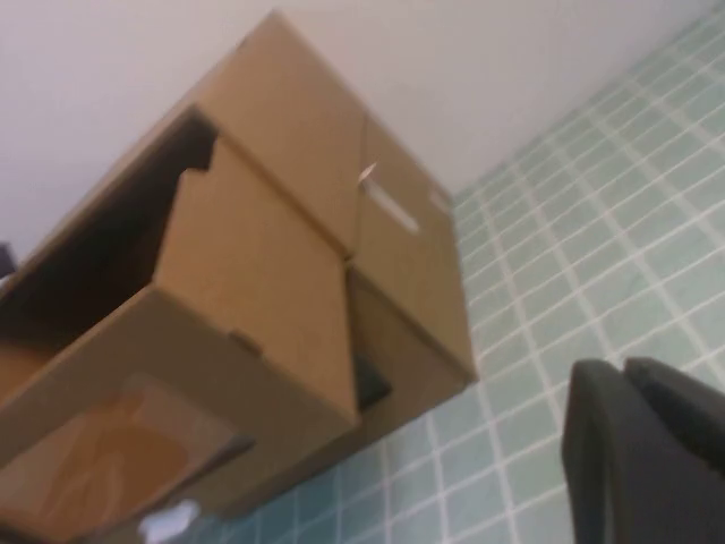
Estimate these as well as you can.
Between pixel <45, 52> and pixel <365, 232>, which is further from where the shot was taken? pixel <45, 52>
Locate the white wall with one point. <477, 67>
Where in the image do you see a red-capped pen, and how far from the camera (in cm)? not found
